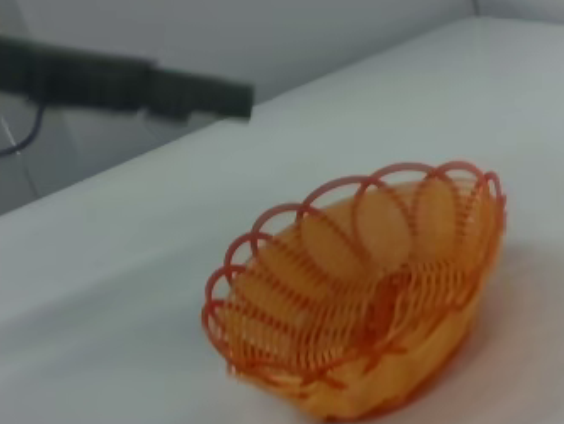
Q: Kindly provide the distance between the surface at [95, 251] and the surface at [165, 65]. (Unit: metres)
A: Around 0.272 m.
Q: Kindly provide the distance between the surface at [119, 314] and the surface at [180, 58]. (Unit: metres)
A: Around 0.385 m.
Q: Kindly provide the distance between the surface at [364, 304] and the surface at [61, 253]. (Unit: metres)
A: Around 0.312 m.
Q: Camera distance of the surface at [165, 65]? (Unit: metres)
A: That's 0.921 m.
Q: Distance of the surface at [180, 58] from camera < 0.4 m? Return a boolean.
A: false
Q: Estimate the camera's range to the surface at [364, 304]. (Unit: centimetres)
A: 47.7 cm from the camera.
